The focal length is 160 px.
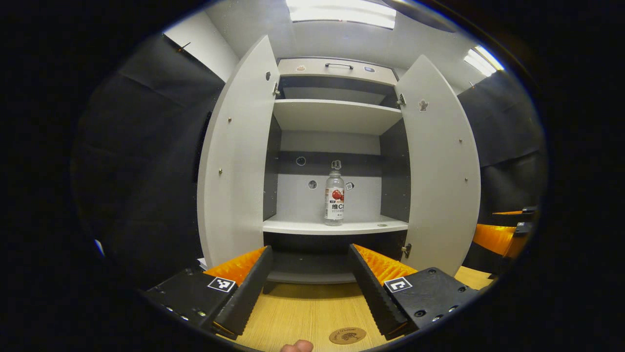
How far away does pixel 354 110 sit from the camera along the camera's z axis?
492 mm

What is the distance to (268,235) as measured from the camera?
0.477 meters

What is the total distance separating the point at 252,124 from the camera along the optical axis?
1.025 ft

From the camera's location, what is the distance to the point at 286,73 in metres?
0.470

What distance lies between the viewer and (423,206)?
34.4 centimetres

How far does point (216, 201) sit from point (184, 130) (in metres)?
0.870

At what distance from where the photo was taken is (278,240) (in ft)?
2.049

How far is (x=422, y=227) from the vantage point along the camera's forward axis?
334 millimetres

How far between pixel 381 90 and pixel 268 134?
50.8 centimetres

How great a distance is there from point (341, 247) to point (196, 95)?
132.8cm

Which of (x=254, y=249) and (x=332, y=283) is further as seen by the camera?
(x=332, y=283)

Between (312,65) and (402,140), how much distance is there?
48.8 centimetres

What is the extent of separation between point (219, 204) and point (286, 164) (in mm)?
491

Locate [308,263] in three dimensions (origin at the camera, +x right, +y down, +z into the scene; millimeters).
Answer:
(-11, 367, 515)

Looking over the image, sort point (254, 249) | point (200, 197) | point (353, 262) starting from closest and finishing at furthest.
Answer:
point (353, 262) < point (200, 197) < point (254, 249)

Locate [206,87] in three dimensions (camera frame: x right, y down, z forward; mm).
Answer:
(-761, -750, 745)

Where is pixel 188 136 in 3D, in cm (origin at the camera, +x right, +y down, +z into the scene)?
(-75.8, -29.7, 70.5)

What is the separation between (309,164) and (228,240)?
51.6 cm

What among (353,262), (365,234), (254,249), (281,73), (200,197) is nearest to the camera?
(353,262)

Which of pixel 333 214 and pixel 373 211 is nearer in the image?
pixel 333 214

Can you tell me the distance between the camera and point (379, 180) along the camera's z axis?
2.202ft

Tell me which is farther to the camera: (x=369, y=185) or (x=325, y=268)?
(x=369, y=185)

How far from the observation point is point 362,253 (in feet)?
0.420
